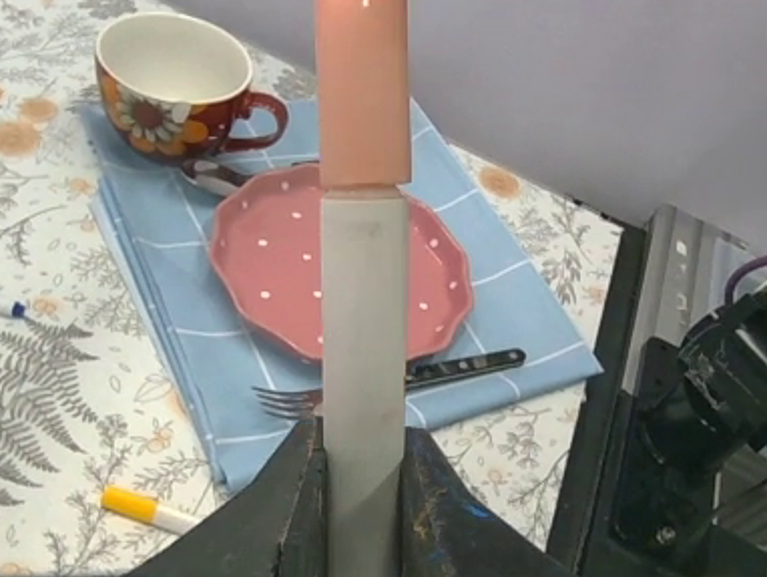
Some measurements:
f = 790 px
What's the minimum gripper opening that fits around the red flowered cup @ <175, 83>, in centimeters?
11.2cm
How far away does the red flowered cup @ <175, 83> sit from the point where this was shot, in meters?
0.611m
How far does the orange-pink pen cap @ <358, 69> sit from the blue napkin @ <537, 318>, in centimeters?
52.4cm
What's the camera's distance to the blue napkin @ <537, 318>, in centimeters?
61.2cm
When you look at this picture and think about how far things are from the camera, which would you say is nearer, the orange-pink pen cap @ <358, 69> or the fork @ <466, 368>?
the orange-pink pen cap
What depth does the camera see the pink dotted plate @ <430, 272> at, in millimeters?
609mm
